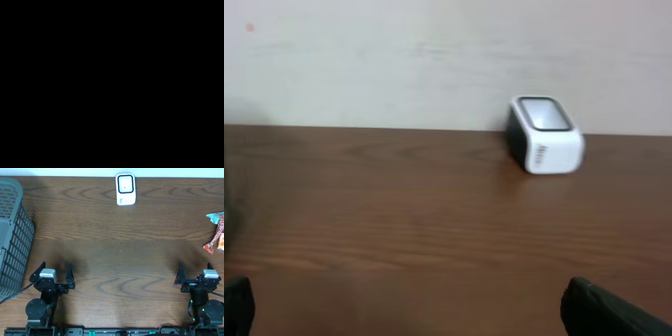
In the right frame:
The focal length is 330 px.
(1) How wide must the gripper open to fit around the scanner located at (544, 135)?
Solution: 11.9 cm
